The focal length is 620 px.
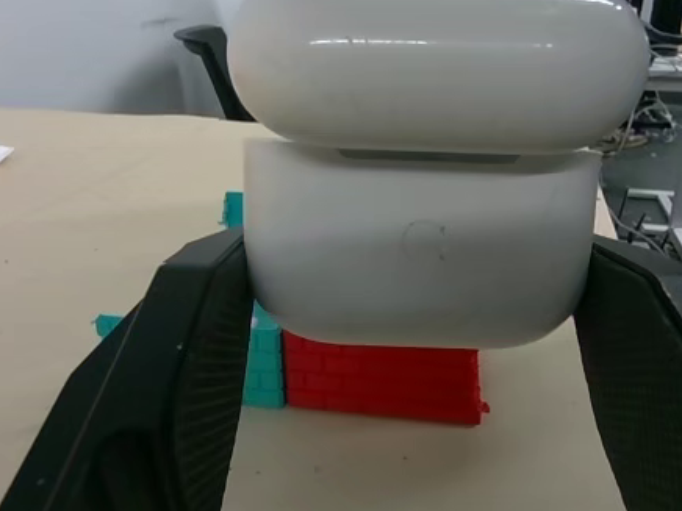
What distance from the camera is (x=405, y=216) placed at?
8.2 cm

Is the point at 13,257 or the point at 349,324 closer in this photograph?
the point at 349,324

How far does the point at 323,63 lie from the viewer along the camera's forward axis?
0.073m

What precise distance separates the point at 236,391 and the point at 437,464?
5.85 inches

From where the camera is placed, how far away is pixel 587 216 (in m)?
0.082

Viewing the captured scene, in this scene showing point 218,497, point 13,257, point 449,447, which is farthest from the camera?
point 13,257

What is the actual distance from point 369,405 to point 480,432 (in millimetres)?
42

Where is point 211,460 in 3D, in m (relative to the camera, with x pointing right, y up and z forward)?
(-0.015, -0.024, 0.074)

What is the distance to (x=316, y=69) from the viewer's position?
0.239 ft

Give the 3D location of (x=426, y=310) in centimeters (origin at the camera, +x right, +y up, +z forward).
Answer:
(1.2, -0.7, 8.4)

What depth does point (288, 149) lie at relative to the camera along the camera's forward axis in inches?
3.27

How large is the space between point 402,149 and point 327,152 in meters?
0.010

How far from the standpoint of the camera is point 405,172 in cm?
8.1

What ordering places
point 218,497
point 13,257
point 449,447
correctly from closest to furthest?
point 218,497 → point 449,447 → point 13,257

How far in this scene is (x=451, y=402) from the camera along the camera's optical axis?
0.741 feet

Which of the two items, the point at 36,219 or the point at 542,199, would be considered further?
the point at 36,219

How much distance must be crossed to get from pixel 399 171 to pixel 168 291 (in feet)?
0.109

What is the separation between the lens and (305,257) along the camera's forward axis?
85mm

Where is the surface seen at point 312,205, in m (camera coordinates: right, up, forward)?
(-0.004, 0.007, 0.083)

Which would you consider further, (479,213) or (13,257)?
(13,257)

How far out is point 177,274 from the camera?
0.079 m

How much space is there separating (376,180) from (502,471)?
163 millimetres

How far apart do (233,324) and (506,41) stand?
5.1 cm
